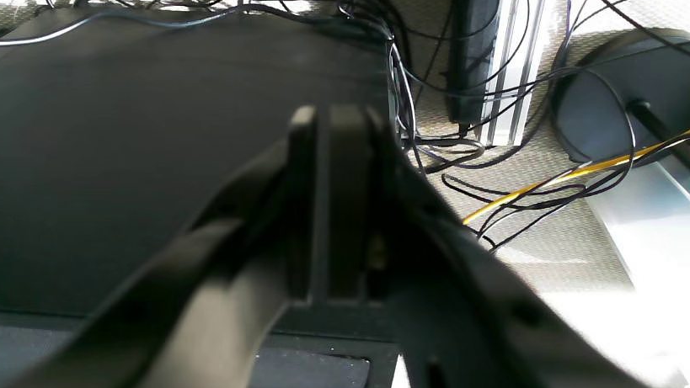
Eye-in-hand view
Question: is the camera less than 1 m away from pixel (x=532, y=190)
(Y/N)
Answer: Y

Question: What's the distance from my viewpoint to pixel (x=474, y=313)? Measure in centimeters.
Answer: 6.6 cm

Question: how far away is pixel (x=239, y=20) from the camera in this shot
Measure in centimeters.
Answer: 60.0 cm

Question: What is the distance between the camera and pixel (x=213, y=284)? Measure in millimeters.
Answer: 72 mm

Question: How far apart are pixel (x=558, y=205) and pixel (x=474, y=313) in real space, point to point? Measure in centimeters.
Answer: 75.2 cm

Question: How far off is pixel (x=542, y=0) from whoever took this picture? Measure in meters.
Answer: 0.555 m

